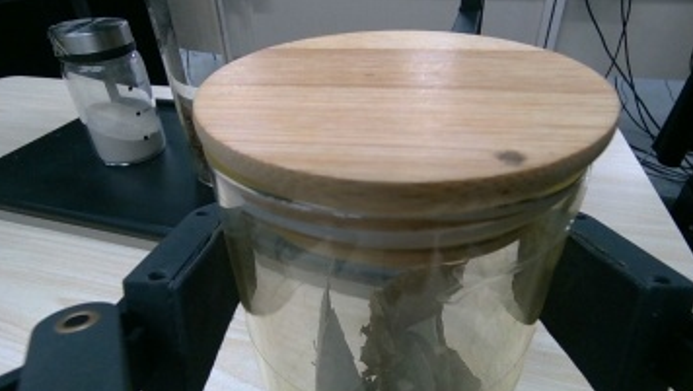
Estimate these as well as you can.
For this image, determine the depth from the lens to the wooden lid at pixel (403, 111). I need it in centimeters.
Approximately 6.2 cm

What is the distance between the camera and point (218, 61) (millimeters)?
Approximately 273 mm

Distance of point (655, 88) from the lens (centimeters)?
Approximately 139.4 cm

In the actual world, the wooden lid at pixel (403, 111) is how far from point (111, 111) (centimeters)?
Approximately 33.4 cm

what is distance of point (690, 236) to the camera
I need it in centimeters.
Approximately 121.0 cm

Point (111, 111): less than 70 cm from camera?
Yes

